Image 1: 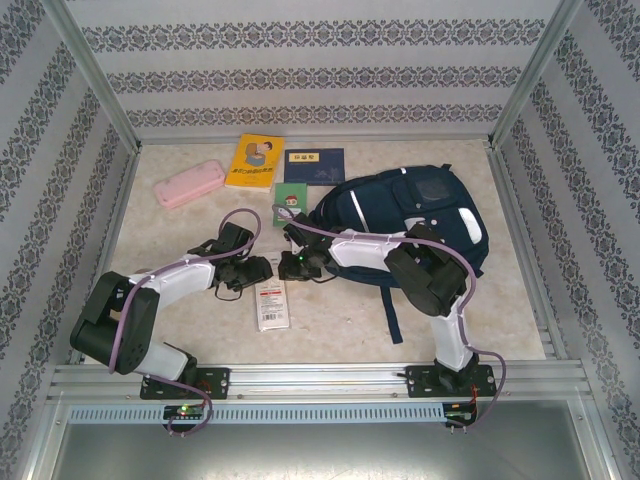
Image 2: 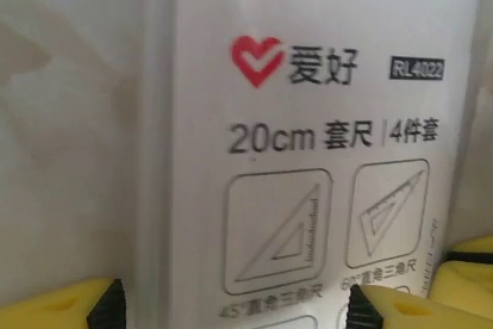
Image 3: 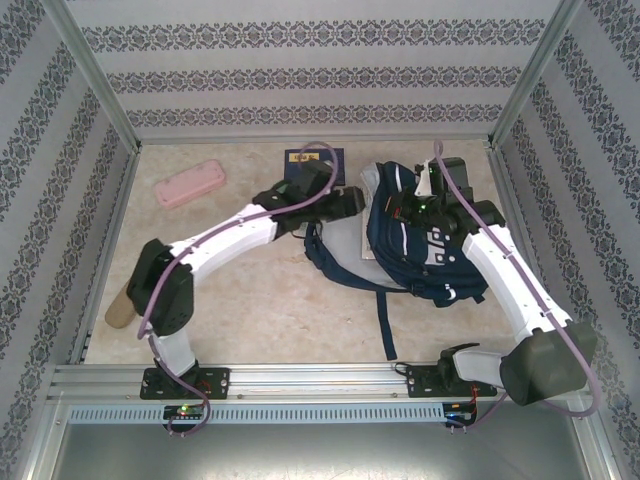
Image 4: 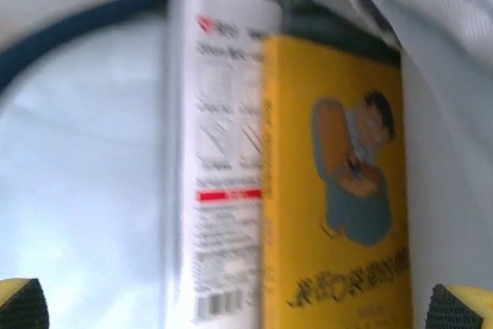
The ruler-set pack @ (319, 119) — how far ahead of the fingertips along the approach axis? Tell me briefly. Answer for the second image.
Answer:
Approx. 0.9 inches.
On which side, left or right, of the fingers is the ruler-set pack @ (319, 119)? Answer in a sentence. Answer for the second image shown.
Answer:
I'm going with right.
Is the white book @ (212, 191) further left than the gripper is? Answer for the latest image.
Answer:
yes
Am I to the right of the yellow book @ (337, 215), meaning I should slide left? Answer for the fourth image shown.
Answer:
no
